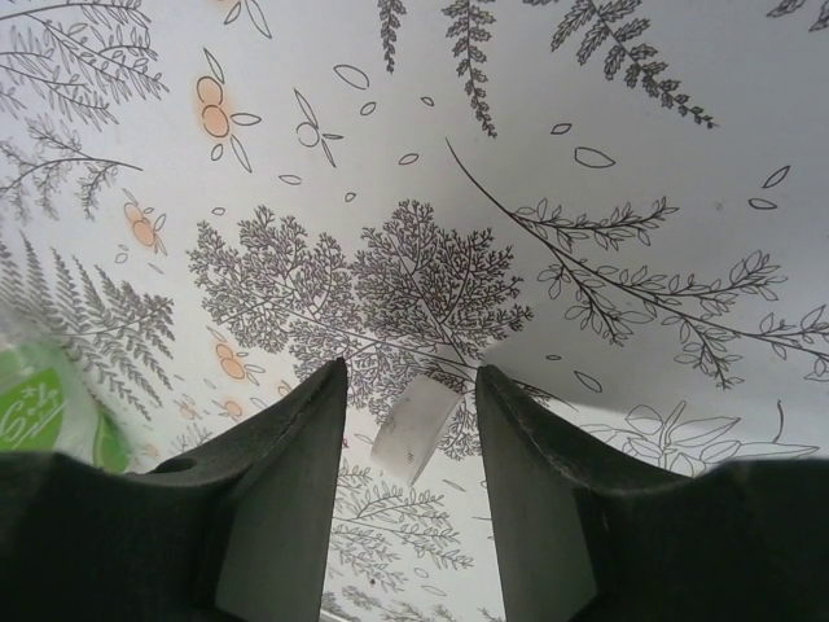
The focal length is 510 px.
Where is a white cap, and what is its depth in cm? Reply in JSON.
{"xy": [415, 430], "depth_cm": 15.2}
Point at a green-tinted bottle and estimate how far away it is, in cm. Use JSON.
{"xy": [36, 408], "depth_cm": 23.1}
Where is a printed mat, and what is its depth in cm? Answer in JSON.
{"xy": [622, 156], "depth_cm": 10.6}
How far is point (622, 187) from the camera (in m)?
0.109
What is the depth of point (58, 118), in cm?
17.2
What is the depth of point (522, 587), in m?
0.087
